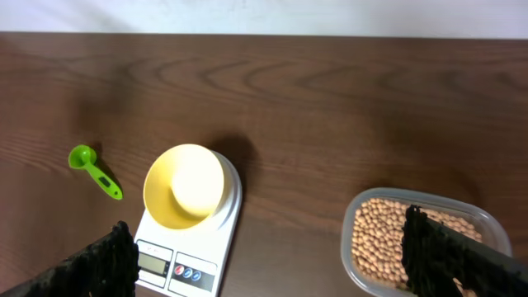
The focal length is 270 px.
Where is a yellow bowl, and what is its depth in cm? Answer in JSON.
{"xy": [184, 181], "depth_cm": 40.8}
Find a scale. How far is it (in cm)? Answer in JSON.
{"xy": [182, 254], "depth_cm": 39.3}
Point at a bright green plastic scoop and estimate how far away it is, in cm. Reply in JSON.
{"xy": [83, 157], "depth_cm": 51.5}
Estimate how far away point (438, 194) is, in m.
0.363
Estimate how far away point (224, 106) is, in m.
0.493
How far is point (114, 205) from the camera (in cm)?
47.3
